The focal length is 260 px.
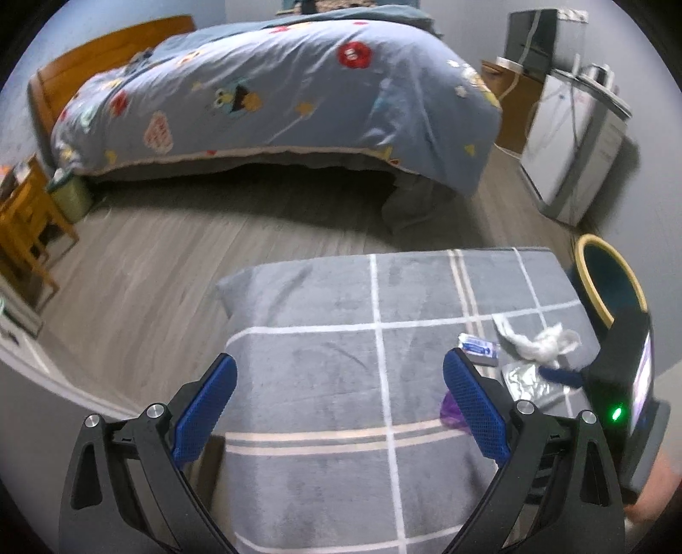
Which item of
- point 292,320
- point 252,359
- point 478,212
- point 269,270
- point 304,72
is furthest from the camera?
point 478,212

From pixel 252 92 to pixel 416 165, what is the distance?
445 millimetres

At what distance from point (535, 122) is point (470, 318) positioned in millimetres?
1172

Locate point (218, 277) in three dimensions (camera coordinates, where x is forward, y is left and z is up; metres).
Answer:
(0.609, 0.310, 0.010)

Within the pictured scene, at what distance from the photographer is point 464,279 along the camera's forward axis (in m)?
0.332

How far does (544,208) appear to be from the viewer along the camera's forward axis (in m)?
0.805

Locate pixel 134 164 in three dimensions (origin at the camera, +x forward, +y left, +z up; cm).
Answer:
(71.5, 81.2, 46.0)

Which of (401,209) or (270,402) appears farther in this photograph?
(401,209)

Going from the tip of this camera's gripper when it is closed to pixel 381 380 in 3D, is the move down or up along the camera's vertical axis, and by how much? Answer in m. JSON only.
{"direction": "down", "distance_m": 0.068}

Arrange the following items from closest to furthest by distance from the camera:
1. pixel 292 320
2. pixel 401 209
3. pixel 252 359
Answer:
1. pixel 252 359
2. pixel 292 320
3. pixel 401 209

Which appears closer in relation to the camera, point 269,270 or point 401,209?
point 269,270

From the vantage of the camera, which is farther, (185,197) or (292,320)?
(185,197)

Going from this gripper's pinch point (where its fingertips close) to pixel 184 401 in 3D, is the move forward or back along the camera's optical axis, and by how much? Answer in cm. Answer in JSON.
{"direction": "back", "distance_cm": 5.8}

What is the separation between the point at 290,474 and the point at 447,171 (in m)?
0.631

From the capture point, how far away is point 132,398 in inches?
16.15

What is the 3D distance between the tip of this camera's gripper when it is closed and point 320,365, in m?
0.146

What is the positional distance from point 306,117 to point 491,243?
62.7 cm

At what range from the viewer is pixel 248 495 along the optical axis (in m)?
0.177

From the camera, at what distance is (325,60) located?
1.409 feet

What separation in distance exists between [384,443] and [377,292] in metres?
0.175

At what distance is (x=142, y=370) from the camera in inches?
17.78

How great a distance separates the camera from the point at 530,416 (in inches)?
2.28

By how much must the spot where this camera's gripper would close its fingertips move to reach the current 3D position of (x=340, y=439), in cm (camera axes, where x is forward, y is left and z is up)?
(8.9, 0.0, -11.7)

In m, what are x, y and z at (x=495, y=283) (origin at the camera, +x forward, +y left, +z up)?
(0.329, -0.220, -0.003)

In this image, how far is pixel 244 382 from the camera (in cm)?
24.7

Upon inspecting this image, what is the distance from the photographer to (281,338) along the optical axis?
280 mm

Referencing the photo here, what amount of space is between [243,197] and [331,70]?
50.1 centimetres
